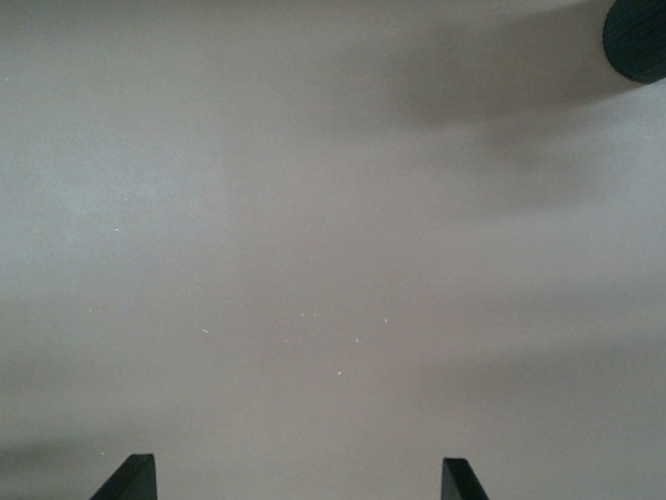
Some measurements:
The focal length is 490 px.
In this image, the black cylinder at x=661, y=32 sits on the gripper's right.
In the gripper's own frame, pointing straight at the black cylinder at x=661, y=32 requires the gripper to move up.
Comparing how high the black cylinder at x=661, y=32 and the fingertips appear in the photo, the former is higher.
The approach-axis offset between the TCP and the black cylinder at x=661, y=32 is 0.25 m.
